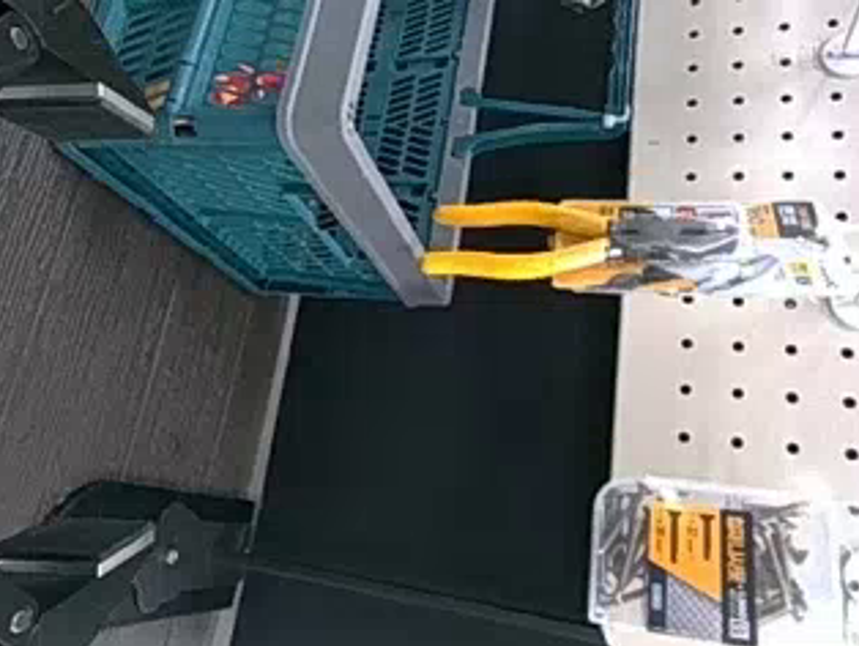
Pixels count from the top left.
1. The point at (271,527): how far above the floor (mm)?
It's 16 millimeters up.
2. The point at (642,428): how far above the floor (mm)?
Its height is 278 millimeters.
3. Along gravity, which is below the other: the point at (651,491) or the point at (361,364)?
It's the point at (361,364).
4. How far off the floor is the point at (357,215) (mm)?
It's 134 millimeters up.
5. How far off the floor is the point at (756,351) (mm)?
Its height is 339 millimeters.
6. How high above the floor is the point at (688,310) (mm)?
Its height is 301 millimeters.
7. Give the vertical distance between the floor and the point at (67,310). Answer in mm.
Its height is 0 millimeters.
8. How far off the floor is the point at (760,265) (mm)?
Its height is 322 millimeters.
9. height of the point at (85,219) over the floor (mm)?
It's 0 millimeters up.
